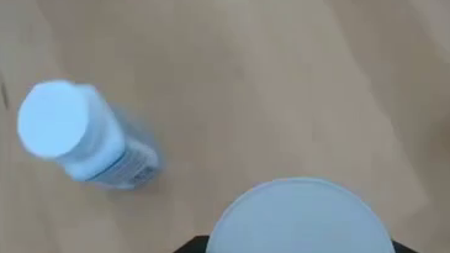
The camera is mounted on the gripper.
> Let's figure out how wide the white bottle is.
I'd estimate 41 millimetres.
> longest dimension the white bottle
About 89 millimetres, I think.
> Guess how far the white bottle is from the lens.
The white bottle sits about 191 millimetres away.
